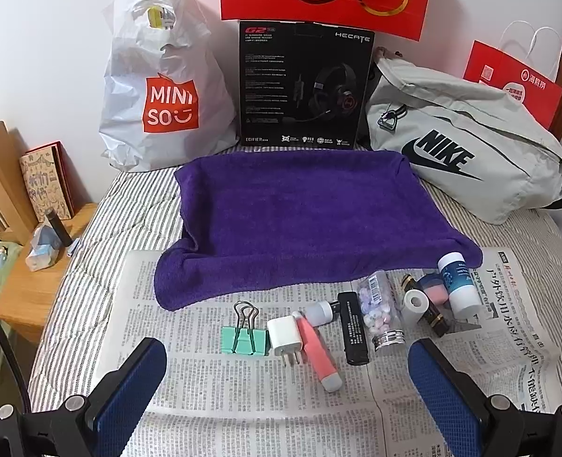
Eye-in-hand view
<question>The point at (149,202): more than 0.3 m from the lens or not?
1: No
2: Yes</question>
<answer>2</answer>
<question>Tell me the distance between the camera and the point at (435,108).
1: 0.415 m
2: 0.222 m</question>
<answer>1</answer>
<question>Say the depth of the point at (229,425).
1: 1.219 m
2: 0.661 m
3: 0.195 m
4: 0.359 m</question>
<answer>3</answer>
